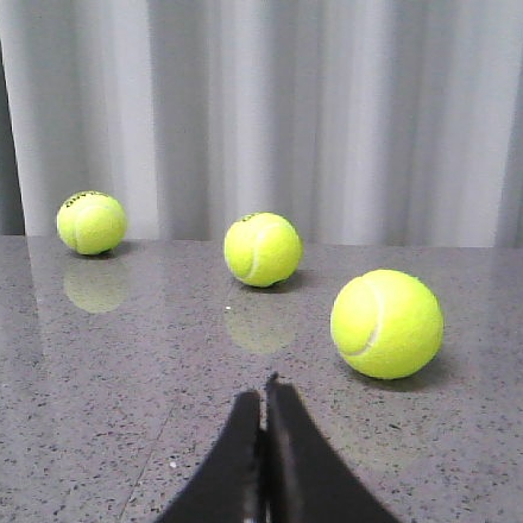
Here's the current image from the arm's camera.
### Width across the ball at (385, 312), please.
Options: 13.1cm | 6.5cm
6.5cm

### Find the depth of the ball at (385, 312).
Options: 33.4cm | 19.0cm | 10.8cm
33.4cm

